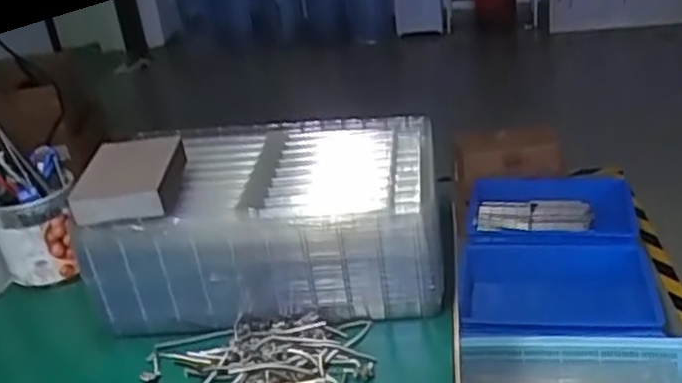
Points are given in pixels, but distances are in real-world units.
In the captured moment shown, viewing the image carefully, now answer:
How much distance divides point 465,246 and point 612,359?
754 mm

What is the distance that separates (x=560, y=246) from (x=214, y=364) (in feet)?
3.964

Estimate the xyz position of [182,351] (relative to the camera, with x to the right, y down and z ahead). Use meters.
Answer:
(-0.122, 0.123, 0.561)

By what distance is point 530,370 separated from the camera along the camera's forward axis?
2.927 feet

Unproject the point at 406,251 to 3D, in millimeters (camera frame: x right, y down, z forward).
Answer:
(49, 44, 530)

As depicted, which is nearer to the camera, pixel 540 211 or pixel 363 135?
pixel 363 135

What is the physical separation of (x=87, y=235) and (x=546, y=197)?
4.895 feet

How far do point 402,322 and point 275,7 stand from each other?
2.168 metres

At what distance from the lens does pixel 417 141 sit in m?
0.616

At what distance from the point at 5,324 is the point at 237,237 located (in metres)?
0.277

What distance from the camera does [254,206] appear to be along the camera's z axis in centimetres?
53.5

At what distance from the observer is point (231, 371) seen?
526 mm

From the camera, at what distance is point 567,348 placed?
35.98 inches

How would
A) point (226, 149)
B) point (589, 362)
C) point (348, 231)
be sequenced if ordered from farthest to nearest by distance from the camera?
point (589, 362) > point (226, 149) > point (348, 231)

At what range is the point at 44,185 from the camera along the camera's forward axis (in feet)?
2.154

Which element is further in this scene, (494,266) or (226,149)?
(494,266)

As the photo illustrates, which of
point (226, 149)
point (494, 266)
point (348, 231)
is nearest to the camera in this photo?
point (348, 231)

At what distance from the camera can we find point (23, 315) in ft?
2.187

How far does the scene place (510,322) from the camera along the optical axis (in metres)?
1.394

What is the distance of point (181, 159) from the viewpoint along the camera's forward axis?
0.596m

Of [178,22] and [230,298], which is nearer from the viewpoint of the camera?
[230,298]

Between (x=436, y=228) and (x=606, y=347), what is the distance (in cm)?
47.5

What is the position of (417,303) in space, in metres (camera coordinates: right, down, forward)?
(0.059, 0.086, 0.553)
